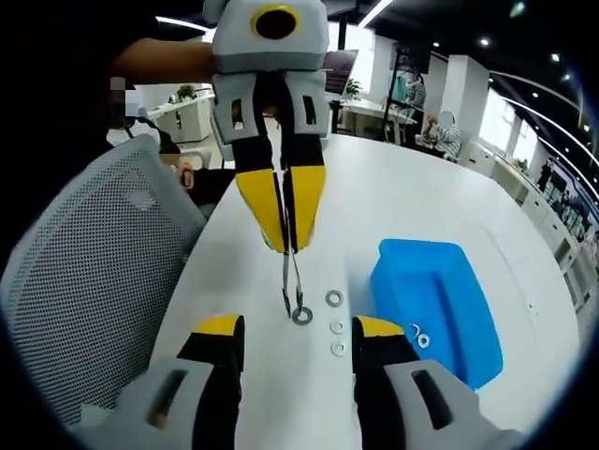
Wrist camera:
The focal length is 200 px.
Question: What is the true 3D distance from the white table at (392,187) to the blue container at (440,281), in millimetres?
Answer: 239 millimeters.

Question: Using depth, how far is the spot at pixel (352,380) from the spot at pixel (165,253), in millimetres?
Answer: 247 millimeters.

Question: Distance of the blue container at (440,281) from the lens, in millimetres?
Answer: 204 millimeters.

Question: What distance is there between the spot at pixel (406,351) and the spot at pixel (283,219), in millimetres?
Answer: 91 millimeters.

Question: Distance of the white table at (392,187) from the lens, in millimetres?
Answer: 385 millimeters.

